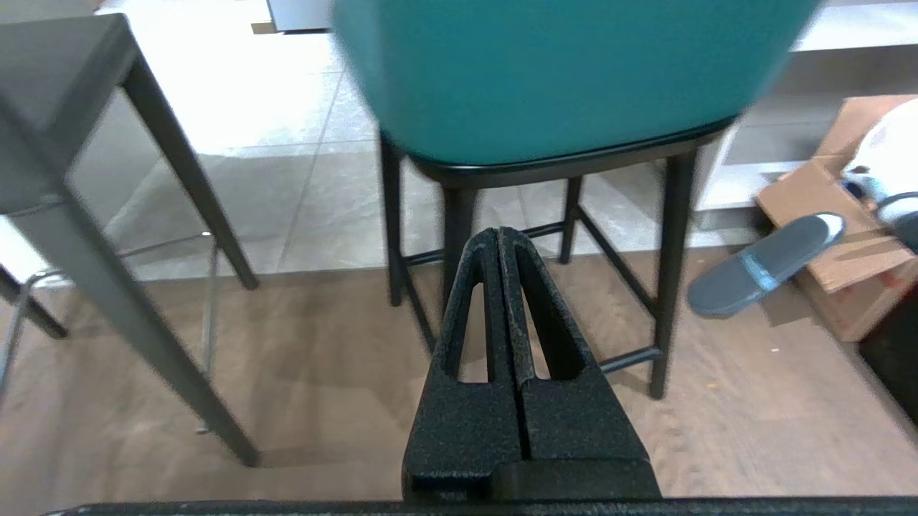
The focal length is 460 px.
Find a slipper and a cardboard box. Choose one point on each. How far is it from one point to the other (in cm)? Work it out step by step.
Slipper: at (764, 261), depth ≈ 87.1 cm
Cardboard box: at (833, 207), depth ≈ 85.4 cm
Gap across the image ≈ 15.5 cm
Depth gap = 87.1 - 85.4 = 1.7 cm
Straight-line distance = √(gap across the image² + depth gap²) = √(15.5² + 1.7²) = 15.6 cm
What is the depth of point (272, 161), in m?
1.398
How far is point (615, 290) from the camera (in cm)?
99.0
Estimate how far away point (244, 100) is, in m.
1.696
